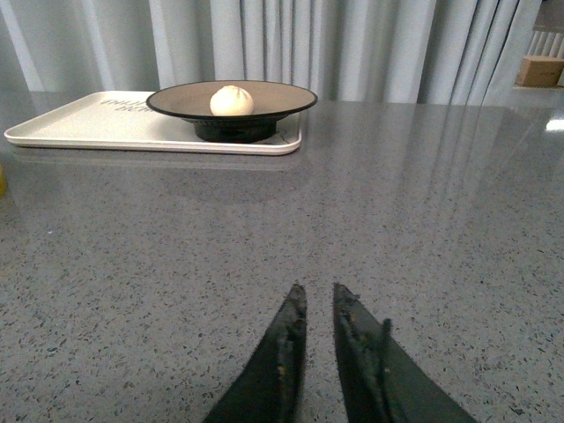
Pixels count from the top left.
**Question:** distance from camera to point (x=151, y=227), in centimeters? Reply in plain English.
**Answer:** Point (x=151, y=227) has a depth from the camera of 28.7cm.

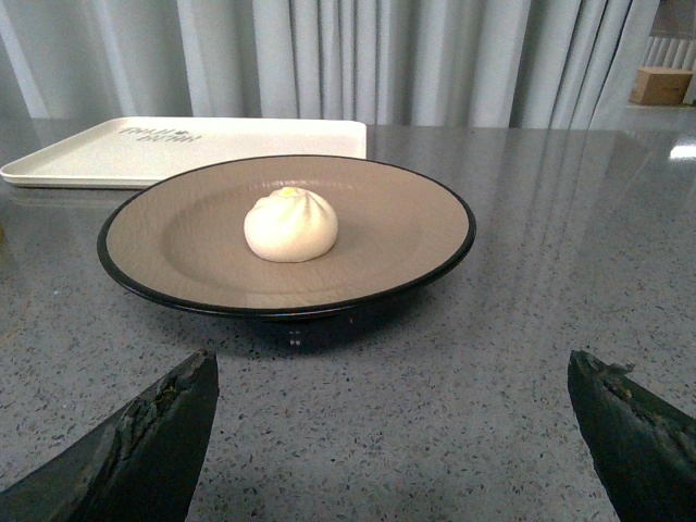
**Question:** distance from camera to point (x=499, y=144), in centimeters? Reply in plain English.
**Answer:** Point (x=499, y=144) has a depth from the camera of 61.5cm.

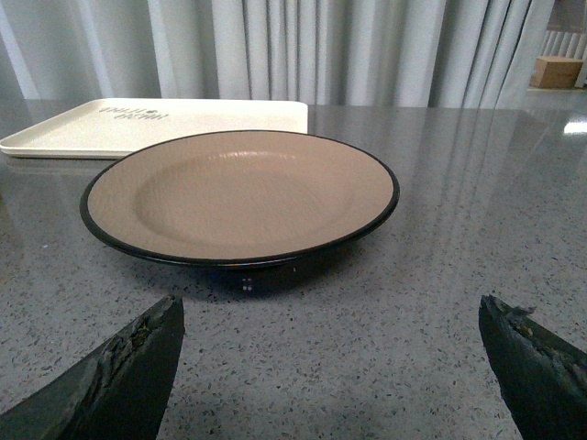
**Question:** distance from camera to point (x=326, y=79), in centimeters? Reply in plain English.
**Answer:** Point (x=326, y=79) has a depth from the camera of 67.4cm.

